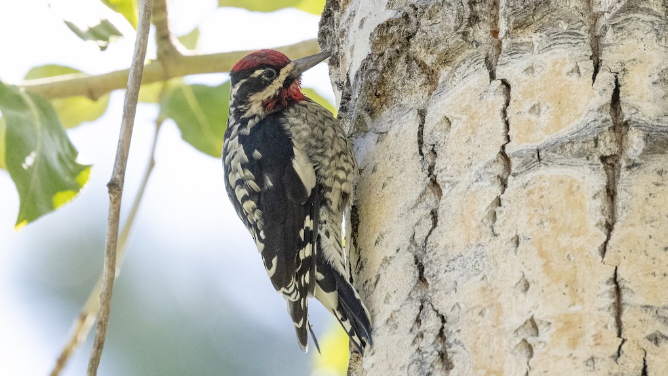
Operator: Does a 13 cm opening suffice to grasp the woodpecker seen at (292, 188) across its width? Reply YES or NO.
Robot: YES
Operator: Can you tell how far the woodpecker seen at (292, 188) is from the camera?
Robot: Maybe 70.9 cm.
